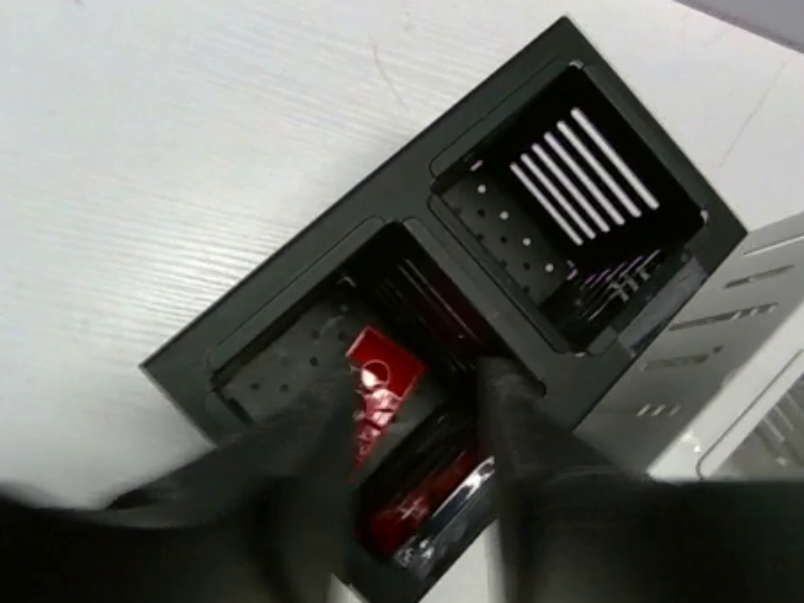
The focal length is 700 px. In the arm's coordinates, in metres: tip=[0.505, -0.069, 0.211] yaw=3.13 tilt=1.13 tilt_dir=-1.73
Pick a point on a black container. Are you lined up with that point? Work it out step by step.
Black container: at (539, 233)
Going straight down, the gripper lands at: (311, 415)
Error right in the picture ≈ 0.106 m
Error up in the picture ≈ 0.091 m
Picture right, in the arm's axes = (cos(yaw), sin(yaw)) = (cos(3.13), sin(3.13)) = (-1.000, 0.012)
Picture up, in the arm's axes = (-sin(yaw), cos(yaw)) = (-0.012, -1.000)
Move = error right · picture right + error up · picture up = 0.106 · (-1.000, 0.012) + 0.091 · (-0.012, -1.000) = (-0.107, -0.090) m
Goal = tip + move = (0.505, -0.069) + (-0.107, -0.090) = (0.398, -0.159) m
Distance to move = √((-0.107)² + (-0.090)²) = 0.140 m
Lined up (within 0.02 m)? 0.140 ≥ 0.02, so no
